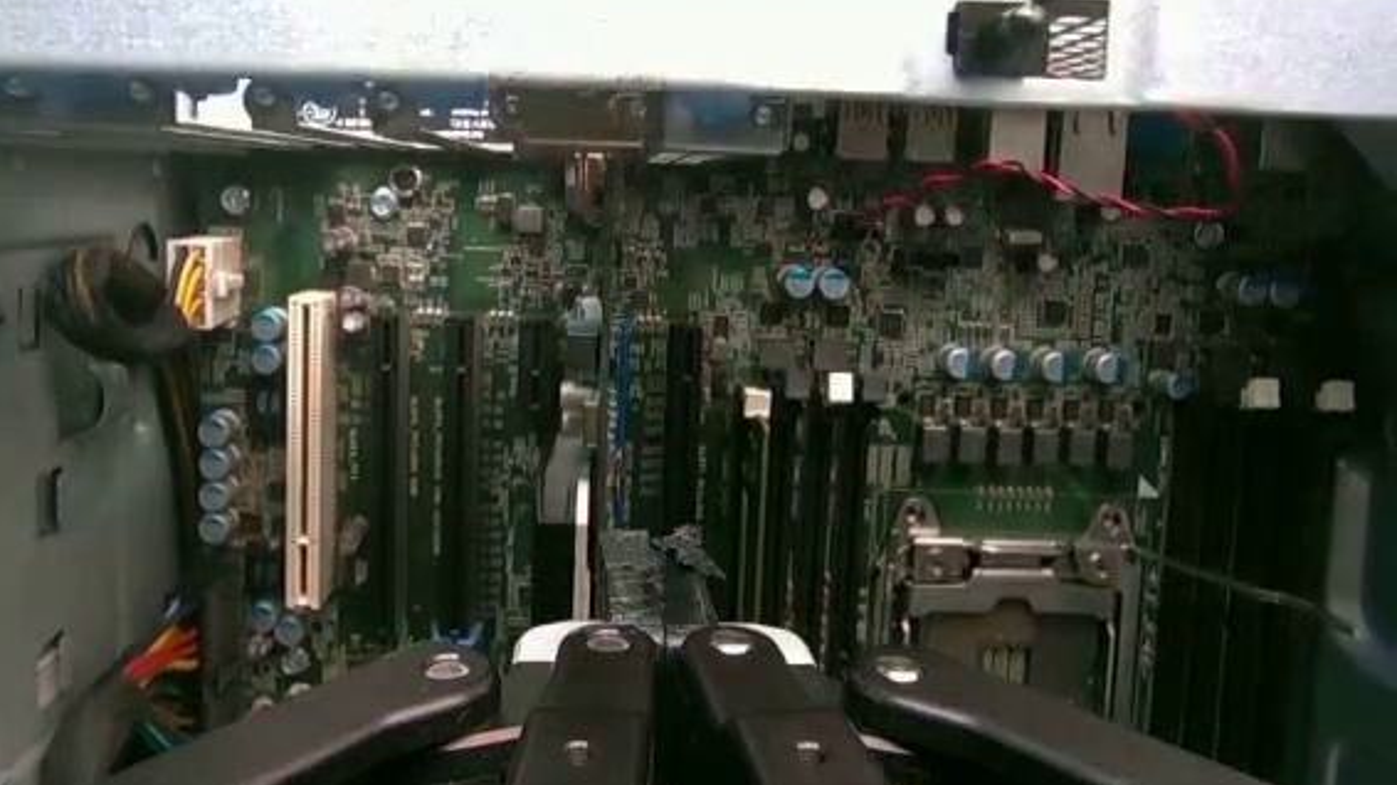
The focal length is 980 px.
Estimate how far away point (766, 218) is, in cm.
26.9
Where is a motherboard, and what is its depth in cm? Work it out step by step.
Pixel: (884, 371)
Endpoints: (202, 404), (1179, 415)
Size in the image = √((1179 - 202)² + (415 - 404)²) = 977 px
True size ≈ 27.6 cm
Depth = focal length · true size / size in the image = 980 · 27.6 / 977 = 27.7 cm
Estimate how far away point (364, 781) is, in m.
0.089
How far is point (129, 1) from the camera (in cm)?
11.7
